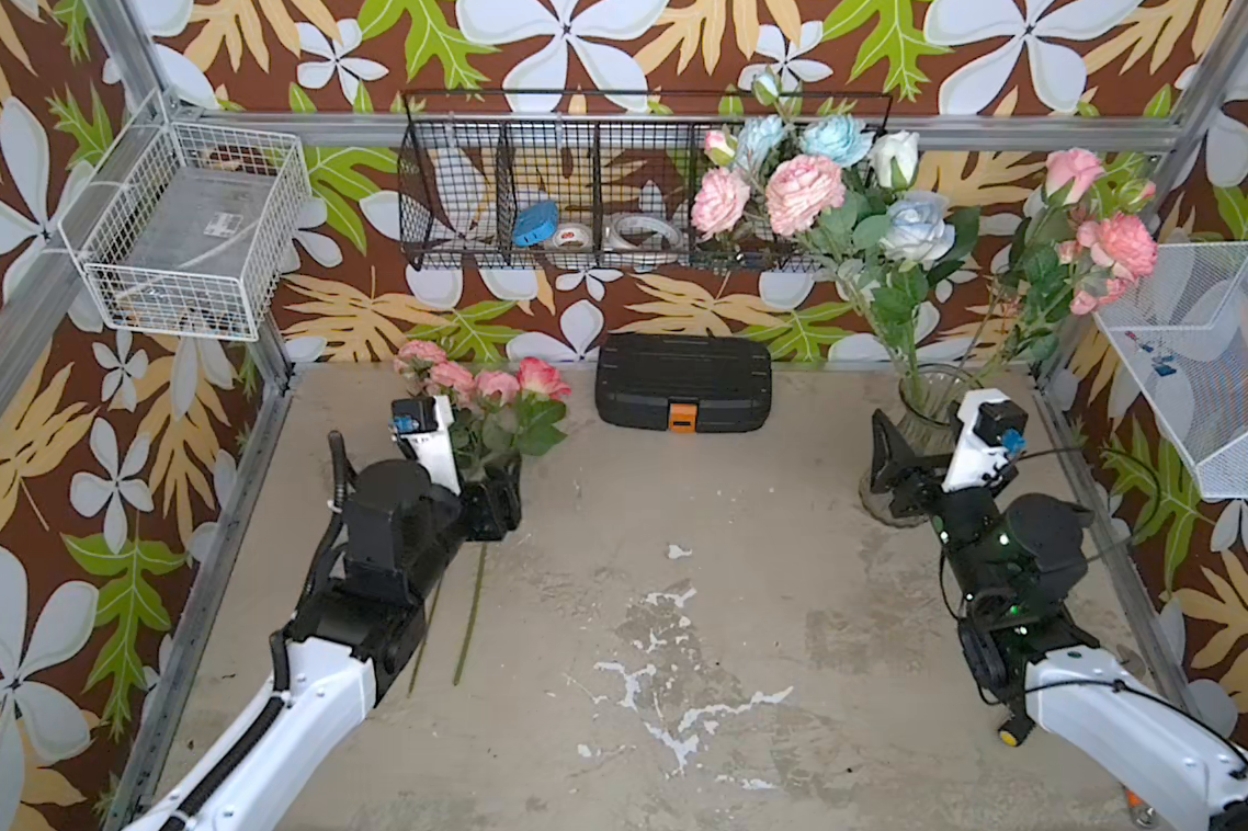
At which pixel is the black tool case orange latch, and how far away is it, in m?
(650, 383), 1.146 m
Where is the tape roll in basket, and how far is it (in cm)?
(646, 229), 100.2 cm
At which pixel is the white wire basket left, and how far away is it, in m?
(191, 229), 0.871 m
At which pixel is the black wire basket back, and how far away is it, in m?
(506, 181), 0.986 m
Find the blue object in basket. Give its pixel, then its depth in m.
(534, 225), 0.971 m
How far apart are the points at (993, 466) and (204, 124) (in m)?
0.92
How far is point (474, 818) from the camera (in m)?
0.83
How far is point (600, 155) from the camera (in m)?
0.96
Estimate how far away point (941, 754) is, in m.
0.87
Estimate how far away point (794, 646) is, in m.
0.95
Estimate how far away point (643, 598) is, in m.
0.99
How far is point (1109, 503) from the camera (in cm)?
113.5
